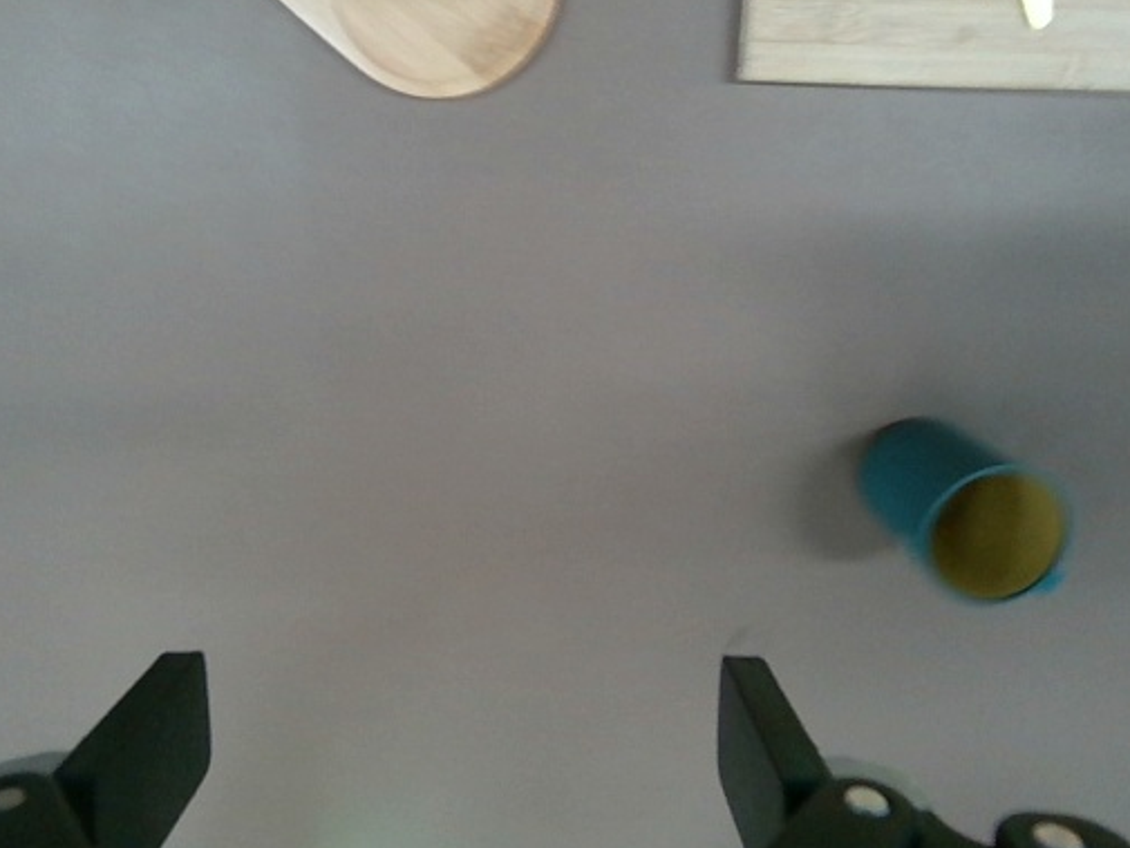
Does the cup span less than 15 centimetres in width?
Yes
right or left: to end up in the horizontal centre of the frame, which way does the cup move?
left
